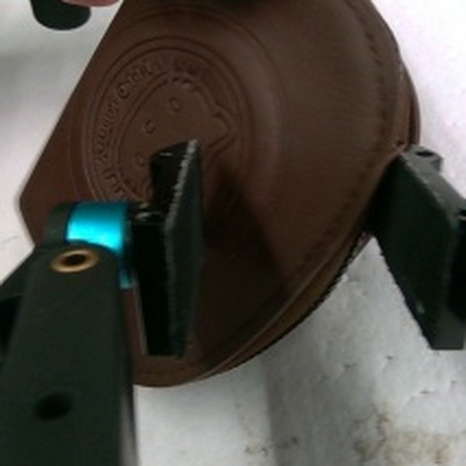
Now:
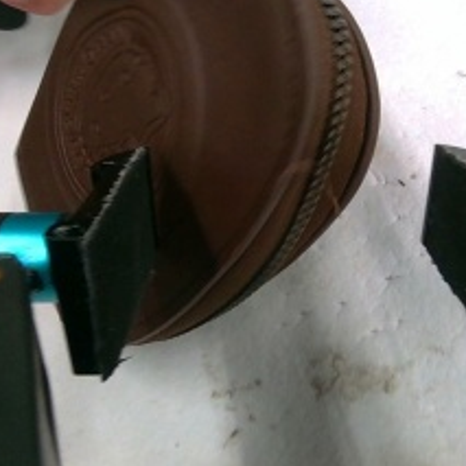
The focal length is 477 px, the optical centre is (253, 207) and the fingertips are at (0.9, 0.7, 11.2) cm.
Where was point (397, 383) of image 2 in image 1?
[450, 455]
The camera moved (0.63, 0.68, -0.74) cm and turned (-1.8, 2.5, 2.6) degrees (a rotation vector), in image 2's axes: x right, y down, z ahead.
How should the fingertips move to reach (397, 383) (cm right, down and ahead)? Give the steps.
Match in image 1: (450, 455)
Lens distortion: small
Without the rotation = (450, 455) rotated by (1.8, -2.5, -2.6) degrees = (434, 424)
Parallax in y = 424 - 383 = 41 px
Pixels from centre = 424 - 207 = 217 px
Depth = (focal length * move down - pixels from centre * move ahead) / parallax = (477 * 0.68 - 217 * (-0.74)) / 41 = (324.36 - (-160.58)) / 41 = 484.94 / 41 = 11.8 cm
Right of the camera = (x - centre x) * depth / focal length = (397 - 253) * 11.8 / 477 = 3.6 cm
Down from the camera = (y - centre y) * depth / focal length = (383 - 207) * 11.8 / 477 = 4.4 cm
Offset = (right, down, depth) - fingertips = (3.6, 4.4, 11.8) - (0.9, 0.7, 11.2) = (2.7, 3.7, 0.6) cm
Between the fingers? no
